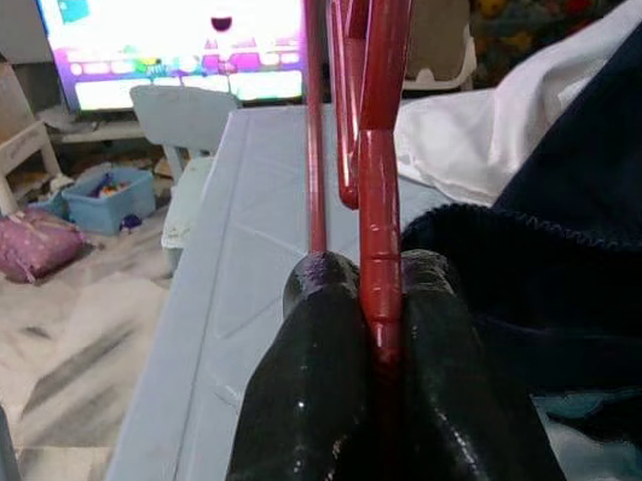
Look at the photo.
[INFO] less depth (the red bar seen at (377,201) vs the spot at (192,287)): red bar seen at (377,201)
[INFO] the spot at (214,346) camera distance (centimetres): 23
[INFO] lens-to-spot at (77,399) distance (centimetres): 118
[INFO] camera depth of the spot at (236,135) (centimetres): 53
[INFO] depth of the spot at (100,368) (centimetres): 127
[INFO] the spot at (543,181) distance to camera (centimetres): 23
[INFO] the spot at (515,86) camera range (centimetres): 36
